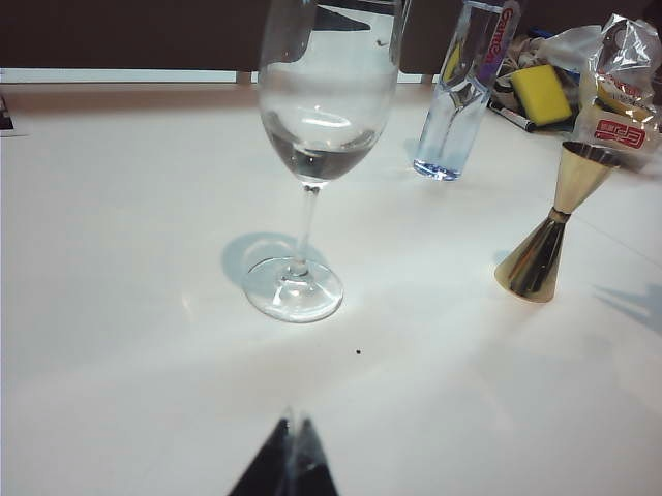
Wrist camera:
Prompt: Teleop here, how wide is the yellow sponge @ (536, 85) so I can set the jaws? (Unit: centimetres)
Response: ~7.3 cm

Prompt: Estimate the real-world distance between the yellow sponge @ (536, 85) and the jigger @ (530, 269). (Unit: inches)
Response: ~21.3 in

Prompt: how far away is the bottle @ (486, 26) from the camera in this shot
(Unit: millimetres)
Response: ~469 mm

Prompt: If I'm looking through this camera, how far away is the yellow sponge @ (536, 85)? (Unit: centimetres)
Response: ~80.3 cm

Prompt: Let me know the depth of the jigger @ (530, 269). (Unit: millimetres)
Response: ~388 mm

